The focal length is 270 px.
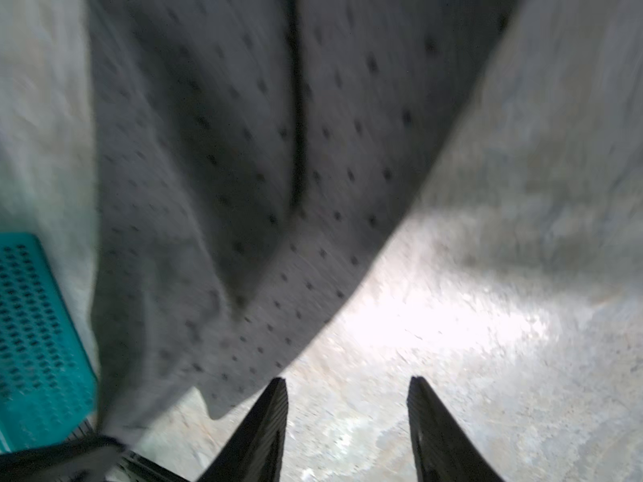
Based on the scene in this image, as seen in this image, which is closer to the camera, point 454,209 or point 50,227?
point 454,209

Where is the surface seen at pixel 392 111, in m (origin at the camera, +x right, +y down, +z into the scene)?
(0.030, -0.051, 0.112)

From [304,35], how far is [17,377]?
0.520 metres

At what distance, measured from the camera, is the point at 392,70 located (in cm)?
10.8

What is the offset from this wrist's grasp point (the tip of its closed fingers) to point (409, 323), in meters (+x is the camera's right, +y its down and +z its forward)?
(0.039, -0.011, 0.041)

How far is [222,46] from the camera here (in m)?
0.136

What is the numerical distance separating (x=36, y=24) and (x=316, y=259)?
1.009 ft

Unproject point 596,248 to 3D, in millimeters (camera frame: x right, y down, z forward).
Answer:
(99, 3, 90)

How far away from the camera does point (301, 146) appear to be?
135 mm

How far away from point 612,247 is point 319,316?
135 mm

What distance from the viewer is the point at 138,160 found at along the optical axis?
0.209m

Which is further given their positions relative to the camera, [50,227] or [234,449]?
[50,227]

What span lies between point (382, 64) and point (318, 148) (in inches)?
1.70

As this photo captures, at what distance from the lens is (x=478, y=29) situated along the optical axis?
0.302 feet

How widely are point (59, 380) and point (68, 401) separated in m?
0.032

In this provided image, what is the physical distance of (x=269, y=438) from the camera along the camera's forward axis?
80mm

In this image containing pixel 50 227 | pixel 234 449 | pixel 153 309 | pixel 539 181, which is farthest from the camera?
pixel 50 227

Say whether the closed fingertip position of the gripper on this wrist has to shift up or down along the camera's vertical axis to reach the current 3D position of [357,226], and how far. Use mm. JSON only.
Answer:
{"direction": "up", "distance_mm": 57}

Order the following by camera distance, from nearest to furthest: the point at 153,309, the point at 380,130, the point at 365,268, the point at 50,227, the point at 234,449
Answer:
1. the point at 234,449
2. the point at 380,130
3. the point at 365,268
4. the point at 153,309
5. the point at 50,227

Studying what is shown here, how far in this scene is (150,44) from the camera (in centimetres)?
16.1

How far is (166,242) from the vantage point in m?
0.213

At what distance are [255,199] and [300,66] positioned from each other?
6.8 cm

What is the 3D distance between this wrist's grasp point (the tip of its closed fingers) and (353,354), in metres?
0.067

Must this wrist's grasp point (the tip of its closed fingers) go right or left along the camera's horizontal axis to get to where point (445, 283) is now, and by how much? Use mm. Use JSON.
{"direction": "right", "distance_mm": 50}

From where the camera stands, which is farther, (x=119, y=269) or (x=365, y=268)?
(x=119, y=269)

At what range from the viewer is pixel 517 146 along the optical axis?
9.5cm

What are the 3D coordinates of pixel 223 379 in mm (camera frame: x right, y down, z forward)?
(-81, 108, 233)
